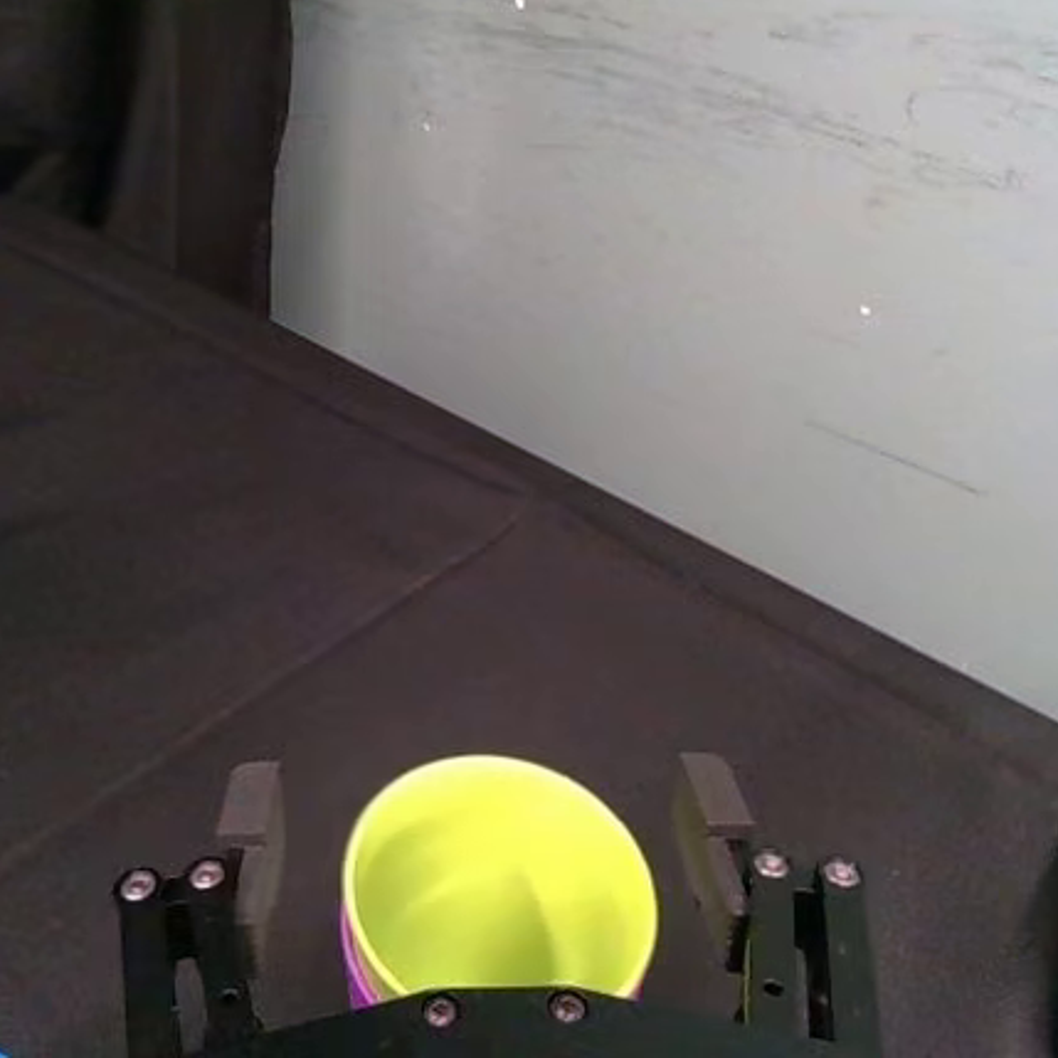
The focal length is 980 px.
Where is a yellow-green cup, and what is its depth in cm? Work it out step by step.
Pixel: (492, 874)
Edge pixels: (344, 881), (650, 872)
Apparent span = sqrt((650 - 344)^2 + (881 - 872)^2) = 306 px
Actual span ≈ 6.3 cm
Distance = focal length * actual span / apparent span = 980 * 6.3 / 306 = 20.2 cm
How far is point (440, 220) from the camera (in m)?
0.850
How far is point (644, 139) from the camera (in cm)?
69.1
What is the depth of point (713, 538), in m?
0.762
